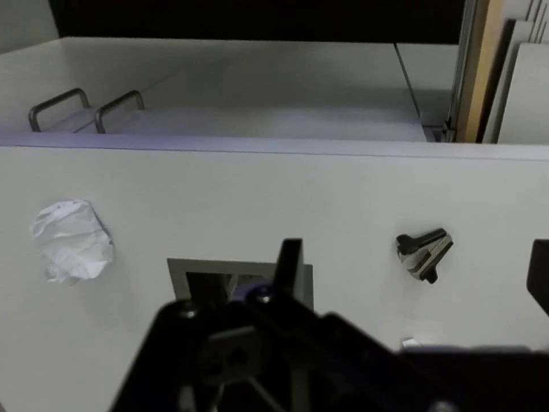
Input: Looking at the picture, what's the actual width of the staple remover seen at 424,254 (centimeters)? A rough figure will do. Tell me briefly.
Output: Something like 5cm.
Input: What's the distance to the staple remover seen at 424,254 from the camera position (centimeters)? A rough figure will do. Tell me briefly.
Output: It's about 42cm away.
